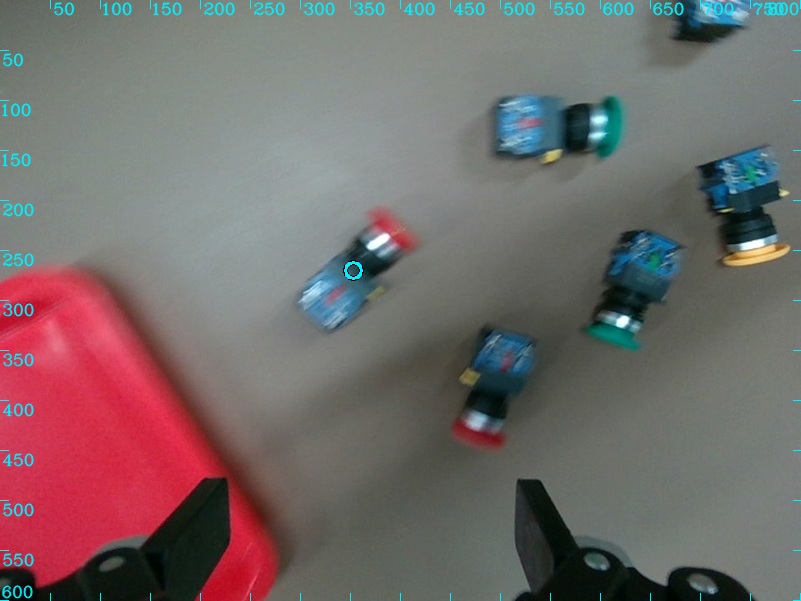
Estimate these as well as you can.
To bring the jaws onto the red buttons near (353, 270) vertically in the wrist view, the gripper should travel 7.2 centimeters up.
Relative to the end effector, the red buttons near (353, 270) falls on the left.
